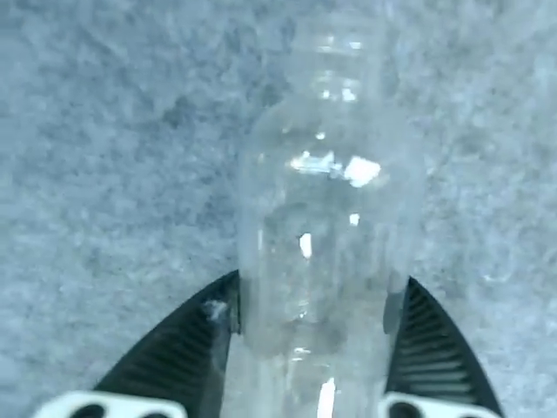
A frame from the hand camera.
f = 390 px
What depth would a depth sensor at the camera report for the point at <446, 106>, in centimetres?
The depth of the point at <446, 106> is 10.2 centimeters.

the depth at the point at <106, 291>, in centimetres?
Measured from the camera, the point at <106, 291> is 12.9 centimeters away.

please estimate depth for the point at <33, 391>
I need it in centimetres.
The camera sees the point at <33, 391> at a depth of 15.0 centimeters.

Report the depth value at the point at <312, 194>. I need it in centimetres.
The depth of the point at <312, 194> is 10.5 centimeters.

